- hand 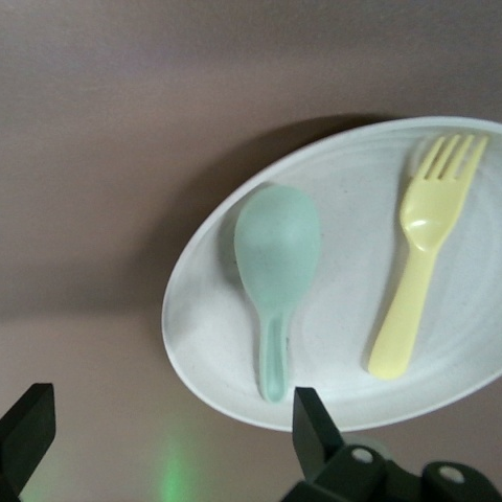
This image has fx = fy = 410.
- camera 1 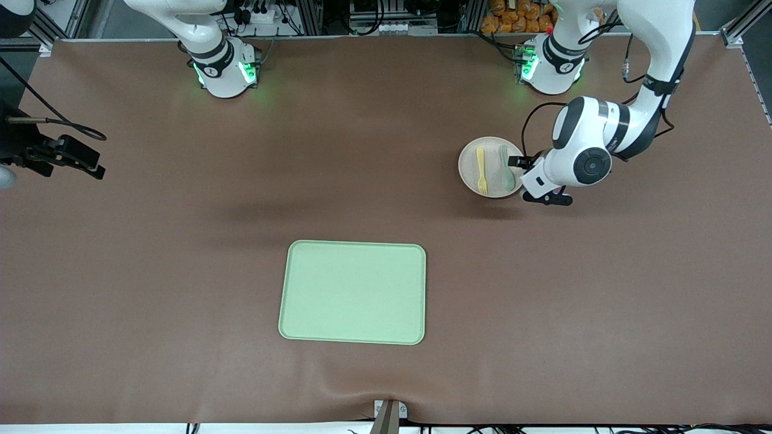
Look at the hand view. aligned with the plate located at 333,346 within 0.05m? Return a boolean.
false
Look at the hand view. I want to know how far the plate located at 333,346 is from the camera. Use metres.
0.237
